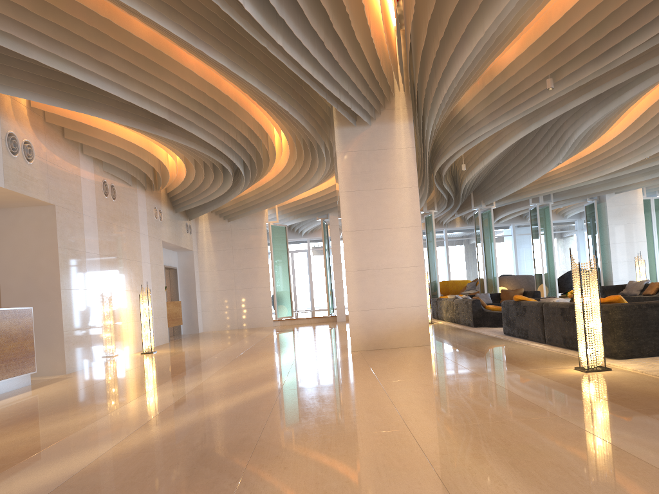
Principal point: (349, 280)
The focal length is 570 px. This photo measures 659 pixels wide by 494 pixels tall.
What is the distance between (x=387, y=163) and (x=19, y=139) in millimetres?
5246

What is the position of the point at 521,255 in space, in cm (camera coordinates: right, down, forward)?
(802, -113, 2657)

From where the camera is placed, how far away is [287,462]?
3200 millimetres

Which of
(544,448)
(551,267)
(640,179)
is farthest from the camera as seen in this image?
(551,267)

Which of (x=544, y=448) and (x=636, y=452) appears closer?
(x=636, y=452)

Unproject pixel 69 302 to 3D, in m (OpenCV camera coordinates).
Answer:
(-4.41, 0.36, 9.00)

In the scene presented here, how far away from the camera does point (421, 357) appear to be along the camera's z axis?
744cm

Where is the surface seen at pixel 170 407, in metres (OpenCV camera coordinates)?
(-1.63, 1.16, 5.20)

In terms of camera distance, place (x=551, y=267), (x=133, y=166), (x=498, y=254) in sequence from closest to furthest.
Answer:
(x=133, y=166), (x=551, y=267), (x=498, y=254)

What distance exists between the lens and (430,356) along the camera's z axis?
24.8ft

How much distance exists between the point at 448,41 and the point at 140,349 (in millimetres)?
9001

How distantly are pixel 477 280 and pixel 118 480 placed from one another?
804 inches

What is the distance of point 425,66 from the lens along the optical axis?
768 cm

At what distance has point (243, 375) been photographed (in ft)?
22.9

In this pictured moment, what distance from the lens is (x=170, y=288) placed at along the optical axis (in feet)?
57.9

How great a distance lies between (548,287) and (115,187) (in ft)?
47.1

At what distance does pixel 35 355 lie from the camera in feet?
25.6

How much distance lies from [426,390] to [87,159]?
7.95 m

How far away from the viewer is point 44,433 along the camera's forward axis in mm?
4484

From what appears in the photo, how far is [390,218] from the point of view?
8.95 m

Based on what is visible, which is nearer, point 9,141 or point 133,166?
point 9,141

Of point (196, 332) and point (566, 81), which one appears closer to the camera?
point (566, 81)

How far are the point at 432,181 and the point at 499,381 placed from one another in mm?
13082
